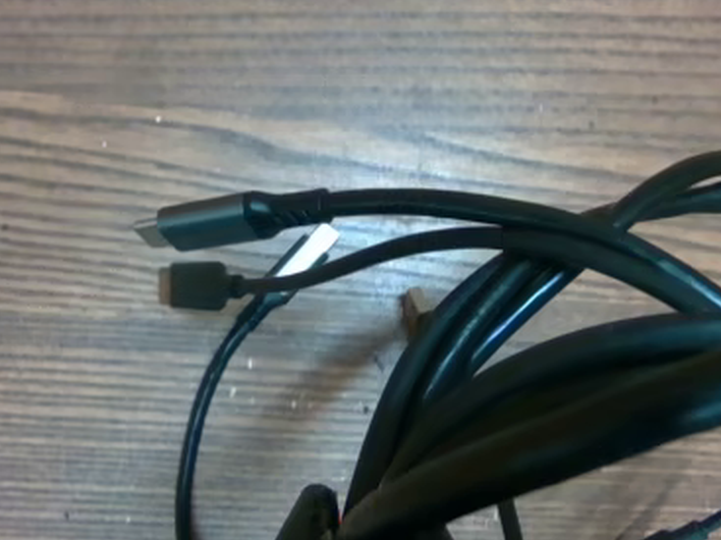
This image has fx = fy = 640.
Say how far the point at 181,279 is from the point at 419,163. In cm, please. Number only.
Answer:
9.1
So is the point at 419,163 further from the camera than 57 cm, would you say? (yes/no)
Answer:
no
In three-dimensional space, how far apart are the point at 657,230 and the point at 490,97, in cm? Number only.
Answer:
7.9
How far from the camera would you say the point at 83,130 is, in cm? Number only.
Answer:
21.5
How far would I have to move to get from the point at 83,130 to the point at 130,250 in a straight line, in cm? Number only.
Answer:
4.3
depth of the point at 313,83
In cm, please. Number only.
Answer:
22.6
